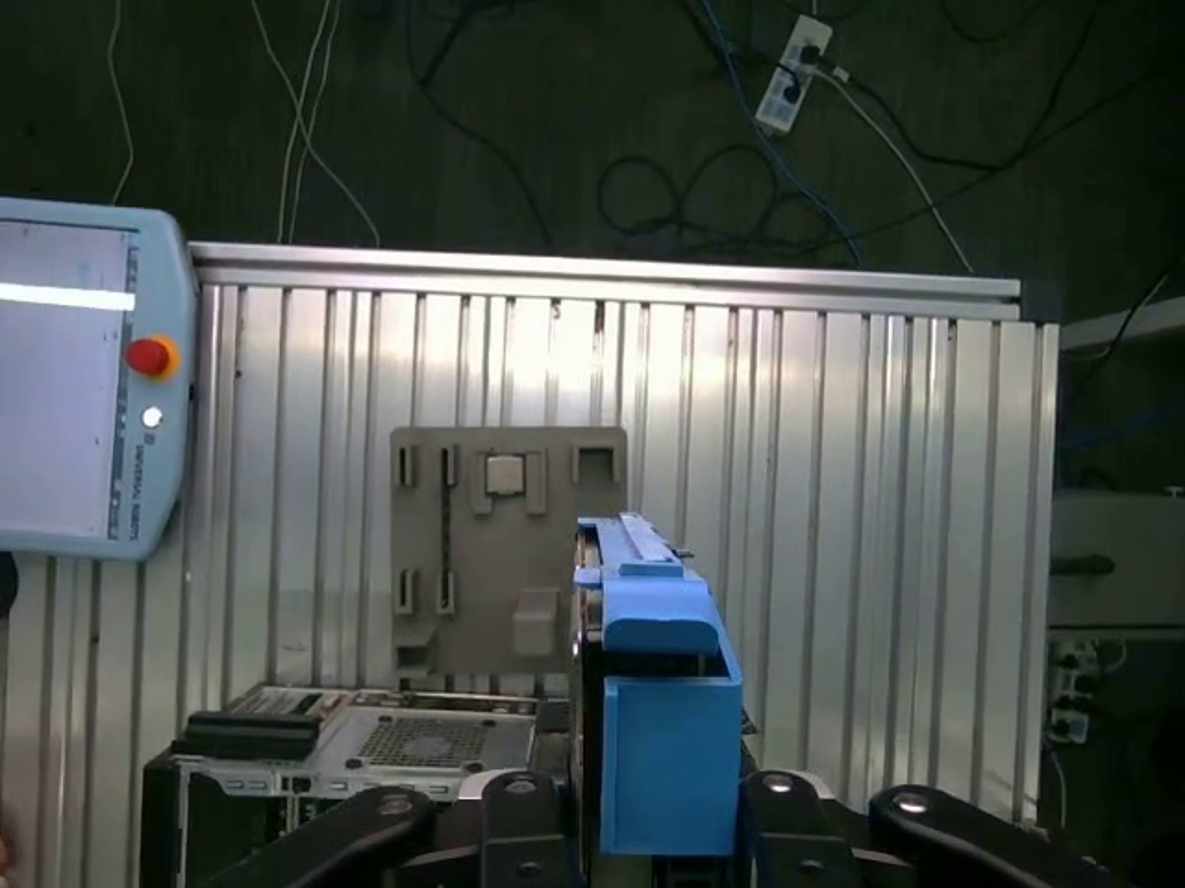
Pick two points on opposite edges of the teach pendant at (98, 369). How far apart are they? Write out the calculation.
True size ≈ 29.6 cm
Endpoints: (98, 206), (98, 557)
Apparent size = 557 - 206 = 351 px
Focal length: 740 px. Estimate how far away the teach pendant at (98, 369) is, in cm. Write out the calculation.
Depth = focal length · true size / apparent size = 740 · 29.6 / 351 = 62.4 cm
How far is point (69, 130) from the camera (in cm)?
149.1
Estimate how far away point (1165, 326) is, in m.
1.264
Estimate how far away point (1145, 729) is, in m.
1.515
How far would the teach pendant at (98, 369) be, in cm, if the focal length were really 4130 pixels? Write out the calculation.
Depth = focal length · true size / apparent size = 4130 · 29.6 / 351 = 348.3 cm
